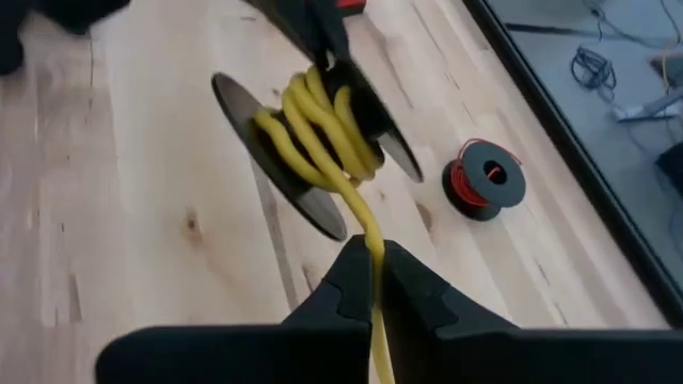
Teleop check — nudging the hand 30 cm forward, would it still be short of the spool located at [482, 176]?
no
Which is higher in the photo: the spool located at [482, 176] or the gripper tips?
the spool located at [482, 176]
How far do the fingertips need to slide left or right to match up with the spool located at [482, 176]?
right by 10.8 cm
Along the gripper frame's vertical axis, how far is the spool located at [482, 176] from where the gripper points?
down by 3.3 cm
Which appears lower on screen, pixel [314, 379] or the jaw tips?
pixel [314, 379]
